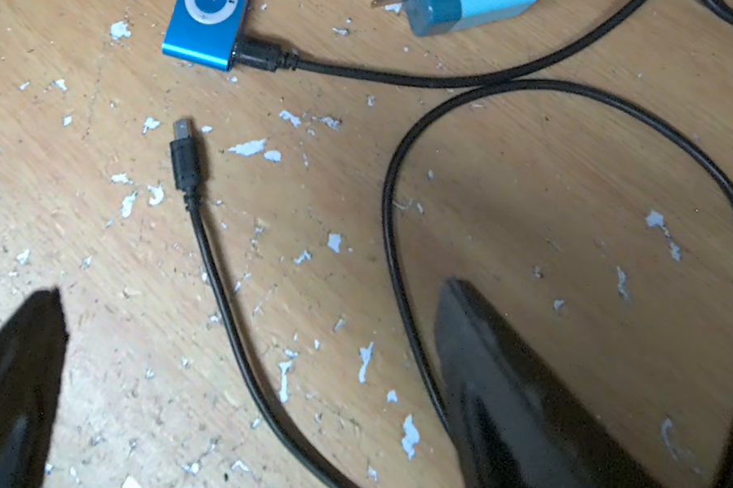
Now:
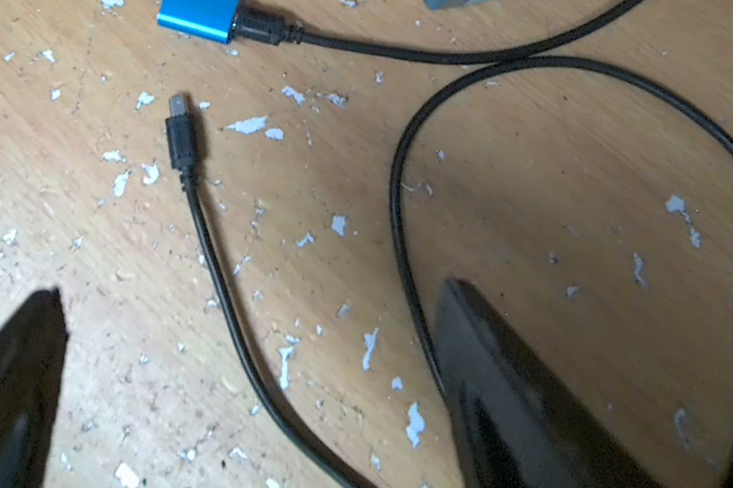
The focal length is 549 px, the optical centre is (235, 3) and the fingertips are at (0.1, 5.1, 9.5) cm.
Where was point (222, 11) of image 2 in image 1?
[222, 41]
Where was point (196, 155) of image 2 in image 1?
[199, 176]
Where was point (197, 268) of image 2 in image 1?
[201, 285]
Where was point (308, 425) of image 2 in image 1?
[307, 438]
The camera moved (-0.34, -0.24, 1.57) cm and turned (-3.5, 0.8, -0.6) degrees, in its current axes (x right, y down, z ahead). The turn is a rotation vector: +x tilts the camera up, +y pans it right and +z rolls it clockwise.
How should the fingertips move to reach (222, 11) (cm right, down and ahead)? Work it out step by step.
In image 1: (222, 41)
Lens distortion: small
Without the rotation = (222, 41) rotated by (3.5, -0.8, 0.6) degrees = (214, 7)
Disparity in x = 214 - 222 = -8 px, too small to triangulate
Estimated depth ~ 20.7 cm
Right of the camera = (x - centre x) * depth / focal length = (222 - 235) * 20.7 / 549 = -0.5 cm
Down from the camera = (y - centre y) * depth / focal length = (11 - 3) * 20.7 / 549 = 0.3 cm
From the fingertips = (right, down, depth) - fingertips = (-0.5, 0.3, 20.7) - (0.1, 5.1, 9.5) = (-0.6, -4.8, 11.2) cm
Would the fingertips close on that exact spot? no
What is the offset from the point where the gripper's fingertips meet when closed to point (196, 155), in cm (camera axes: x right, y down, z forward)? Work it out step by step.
In image 1: (199, 176)
Lens distortion: small, but non-square pixels can throw off triangulation
Estimated depth ~ 19.9 cm
Right of the camera ~ -1.4 cm
Down from the camera ~ 5.1 cm
From the fingertips = (right, down, depth) - fingertips = (-1.4, 5.1, 19.9) - (0.1, 5.1, 9.5) = (-1.5, 0.0, 10.4) cm
Would the fingertips close on that exact spot? no
